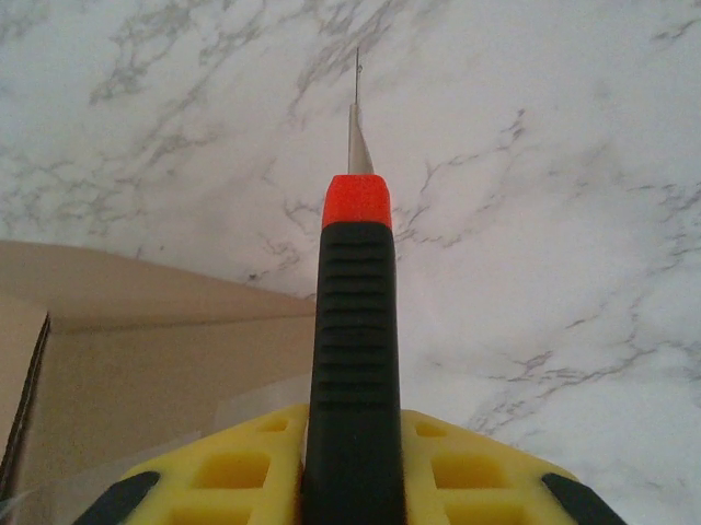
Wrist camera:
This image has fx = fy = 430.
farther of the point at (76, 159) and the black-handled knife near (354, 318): point at (76, 159)
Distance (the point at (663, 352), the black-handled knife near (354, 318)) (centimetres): 18.6
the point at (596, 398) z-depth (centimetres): 20.1
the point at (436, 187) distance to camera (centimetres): 23.6
